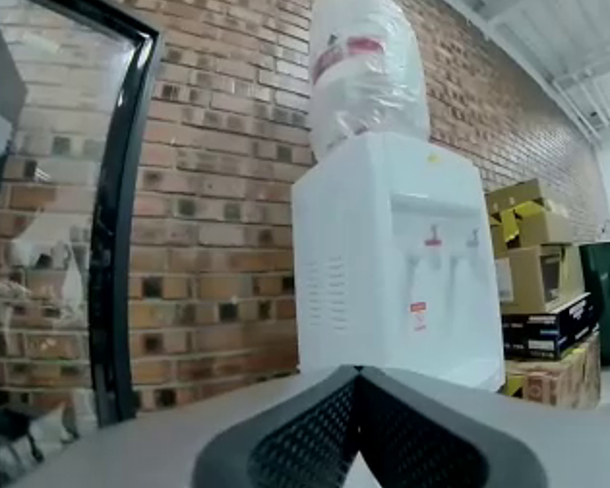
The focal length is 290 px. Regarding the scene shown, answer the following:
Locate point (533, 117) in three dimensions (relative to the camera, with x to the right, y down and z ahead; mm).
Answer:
(1933, -1086, 1898)

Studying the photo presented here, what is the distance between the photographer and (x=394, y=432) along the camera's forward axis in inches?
3.32

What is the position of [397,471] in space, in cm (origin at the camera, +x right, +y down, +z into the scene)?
(2.8, 7.7, 8.1)

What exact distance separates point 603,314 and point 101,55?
2.03 m

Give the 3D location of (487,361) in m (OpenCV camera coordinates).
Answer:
(0.322, 0.220, 0.450)

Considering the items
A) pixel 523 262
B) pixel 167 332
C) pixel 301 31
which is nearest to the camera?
pixel 167 332

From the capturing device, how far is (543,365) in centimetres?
69.7

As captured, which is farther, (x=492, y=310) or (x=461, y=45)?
(x=461, y=45)

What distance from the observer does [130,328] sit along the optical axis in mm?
584

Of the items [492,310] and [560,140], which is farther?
[560,140]

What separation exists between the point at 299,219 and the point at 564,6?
142.60 inches

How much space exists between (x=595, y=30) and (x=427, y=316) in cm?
417.0

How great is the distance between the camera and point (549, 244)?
0.78m

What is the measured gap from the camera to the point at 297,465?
3.03 inches

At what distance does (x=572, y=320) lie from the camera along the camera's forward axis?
0.76m

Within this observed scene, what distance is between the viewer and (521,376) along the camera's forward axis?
66.3cm

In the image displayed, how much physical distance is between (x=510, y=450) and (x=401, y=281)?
0.37 m

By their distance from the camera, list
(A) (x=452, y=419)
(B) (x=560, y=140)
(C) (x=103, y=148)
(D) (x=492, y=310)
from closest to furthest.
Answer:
(A) (x=452, y=419)
(C) (x=103, y=148)
(D) (x=492, y=310)
(B) (x=560, y=140)

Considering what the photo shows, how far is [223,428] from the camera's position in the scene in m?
0.07

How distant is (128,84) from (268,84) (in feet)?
1.69

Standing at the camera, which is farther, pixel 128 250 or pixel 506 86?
pixel 506 86

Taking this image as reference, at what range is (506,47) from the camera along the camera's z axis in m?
1.93

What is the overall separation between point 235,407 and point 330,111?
0.53 meters
